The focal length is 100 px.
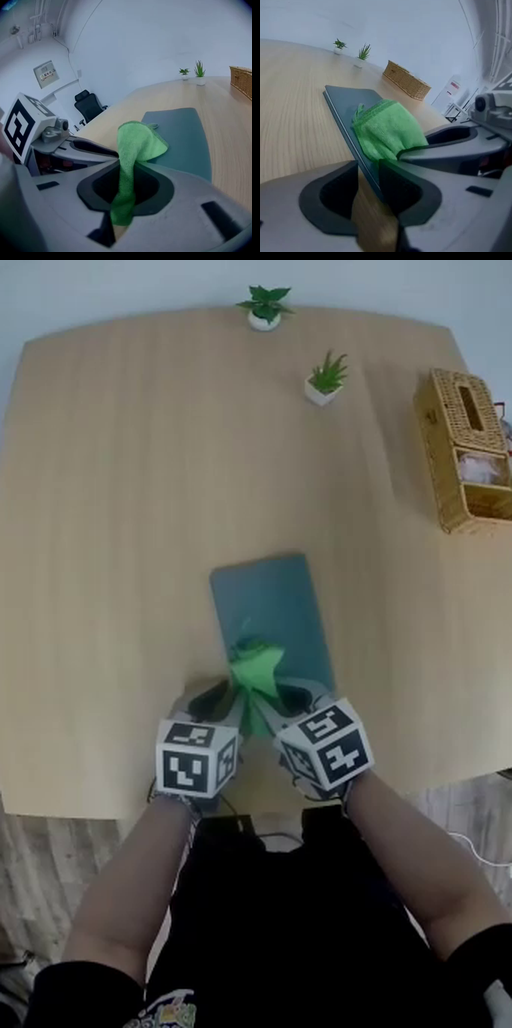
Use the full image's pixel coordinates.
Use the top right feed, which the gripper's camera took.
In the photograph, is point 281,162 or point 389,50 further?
point 389,50

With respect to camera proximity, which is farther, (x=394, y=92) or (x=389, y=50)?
(x=389, y=50)

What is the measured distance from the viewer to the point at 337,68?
0.324m

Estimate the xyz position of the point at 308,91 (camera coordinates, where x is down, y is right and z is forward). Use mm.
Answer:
(-68, -159, 161)

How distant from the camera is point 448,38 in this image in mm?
1024

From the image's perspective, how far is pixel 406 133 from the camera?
11.1 centimetres

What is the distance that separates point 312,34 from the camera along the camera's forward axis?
393mm

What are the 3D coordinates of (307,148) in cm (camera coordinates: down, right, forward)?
(3.1, -9.3, 10.1)

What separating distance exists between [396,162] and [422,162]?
1.08 inches

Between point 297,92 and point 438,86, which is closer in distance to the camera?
point 297,92

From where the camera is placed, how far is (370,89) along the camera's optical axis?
0.281 metres

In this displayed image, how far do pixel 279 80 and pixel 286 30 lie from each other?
647 millimetres

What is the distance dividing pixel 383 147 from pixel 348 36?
84.4 cm

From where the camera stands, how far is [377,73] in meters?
0.570

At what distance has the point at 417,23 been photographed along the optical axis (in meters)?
0.702

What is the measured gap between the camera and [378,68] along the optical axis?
71.3cm

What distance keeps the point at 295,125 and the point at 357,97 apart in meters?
0.143
